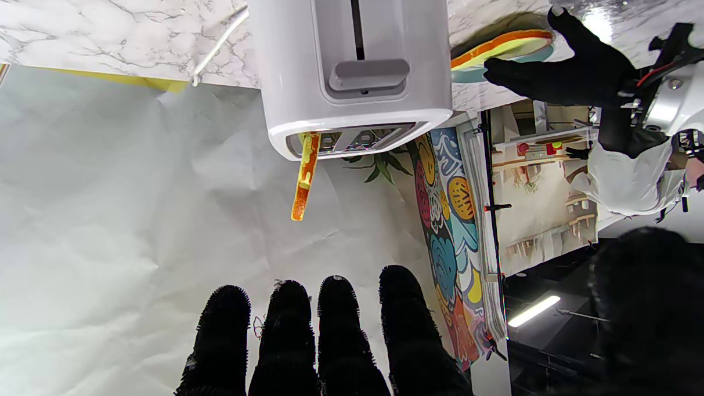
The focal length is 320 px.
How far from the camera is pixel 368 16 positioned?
0.627 ft

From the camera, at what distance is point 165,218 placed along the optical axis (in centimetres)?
76.4

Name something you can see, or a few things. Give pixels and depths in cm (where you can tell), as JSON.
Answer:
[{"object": "toaster", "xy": [353, 57], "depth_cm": 19.0}, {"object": "white cable", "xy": [219, 43]}]

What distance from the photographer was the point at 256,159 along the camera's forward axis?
92.0 centimetres

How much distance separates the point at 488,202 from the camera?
1395 millimetres

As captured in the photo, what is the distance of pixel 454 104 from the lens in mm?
917

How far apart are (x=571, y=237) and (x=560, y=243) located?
262 millimetres

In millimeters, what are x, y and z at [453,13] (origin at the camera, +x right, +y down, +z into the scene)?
(131, -238, 408)

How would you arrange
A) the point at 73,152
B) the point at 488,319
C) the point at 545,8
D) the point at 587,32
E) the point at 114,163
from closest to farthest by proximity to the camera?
the point at 587,32, the point at 545,8, the point at 73,152, the point at 114,163, the point at 488,319

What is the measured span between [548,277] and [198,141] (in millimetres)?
5403

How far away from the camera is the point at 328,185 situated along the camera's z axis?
100.4cm

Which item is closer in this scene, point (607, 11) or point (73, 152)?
point (607, 11)

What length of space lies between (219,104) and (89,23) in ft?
1.836

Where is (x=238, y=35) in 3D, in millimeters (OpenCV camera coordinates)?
(-144, -207, 402)

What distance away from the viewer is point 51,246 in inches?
22.91

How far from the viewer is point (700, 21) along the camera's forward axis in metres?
0.505

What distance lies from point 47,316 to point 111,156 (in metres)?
0.327

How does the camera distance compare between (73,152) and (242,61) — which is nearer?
(242,61)
